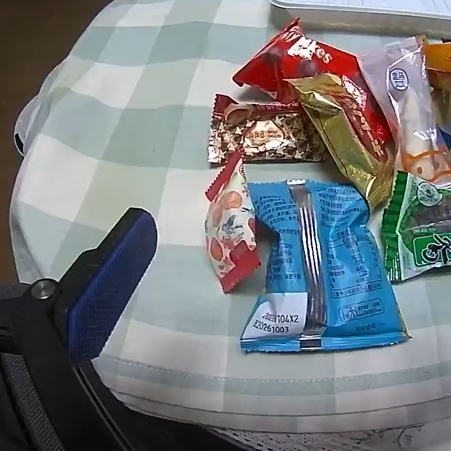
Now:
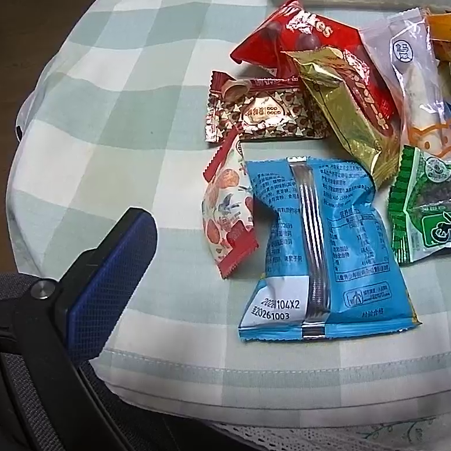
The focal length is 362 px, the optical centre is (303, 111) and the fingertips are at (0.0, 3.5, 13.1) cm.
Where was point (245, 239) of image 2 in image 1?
[248, 258]
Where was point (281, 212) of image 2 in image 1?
[282, 233]
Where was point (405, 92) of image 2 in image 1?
[400, 119]
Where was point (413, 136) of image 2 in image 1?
[406, 161]
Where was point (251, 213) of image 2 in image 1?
[254, 233]
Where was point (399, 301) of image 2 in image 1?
[391, 316]
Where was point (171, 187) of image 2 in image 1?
[174, 204]
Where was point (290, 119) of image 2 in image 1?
[290, 142]
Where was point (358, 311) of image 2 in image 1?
[353, 325]
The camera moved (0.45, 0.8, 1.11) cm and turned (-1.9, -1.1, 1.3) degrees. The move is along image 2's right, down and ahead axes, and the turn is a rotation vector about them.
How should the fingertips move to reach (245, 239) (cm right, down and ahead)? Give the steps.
Match in image 1: (248, 258)
Lens distortion: significant, but it mostly cancels in the depth
Corrected for the turn = (248, 258) rotated by (1.9, 1.1, -1.3) degrees = (259, 245)
Parallax in x = 259 − 245 = 14 px
Pixels from centre = 259 − 303 = -44 px
Depth = (focal length × move right − pixels from centre × move ahead) / parallax = (362 × 0.45 − (-44) × 1.11) / 14 = (162.9 − (-48.84)) / 14 = 211.74 / 14 = 15.1 cm
Right of the camera ≈ -2.6 cm
Down from the camera ≈ 5.7 cm
Offset = (right, down, depth) − fingertips = (-2.6, 5.7, 15.1) − (0.0, 3.5, 13.1) = (-2.6, 2.2, 2.0) cm
Is that point where the fingertips would close? no
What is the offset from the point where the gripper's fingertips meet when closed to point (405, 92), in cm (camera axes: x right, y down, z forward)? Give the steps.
Match in image 1: (400, 119)
Lens distortion: small
Corrected for the turn = (400, 119) rotated by (1.9, 1.1, -1.3) degrees = (408, 105)
Parallax in y = 105 − 92 = 13 px
Pixels from centre = 105 − 111 = -6 px
Depth = (focal length × move down − pixels from centre × move ahead) / parallax = (362 × 0.8 − (-6) × 1.11) / 13 = (289.6 − (-6.66)) / 13 = 296.26 / 13 = 22.8 cm
Right of the camera ≈ 6.6 cm
Down from the camera ≈ -1.2 cm
Offset = (right, down, depth) − fingertips = (6.6, -1.2, 22.8) − (0.0, 3.5, 13.1) = (6.6, -4.7, 9.7) cm
Is that point where the fingertips would close? no
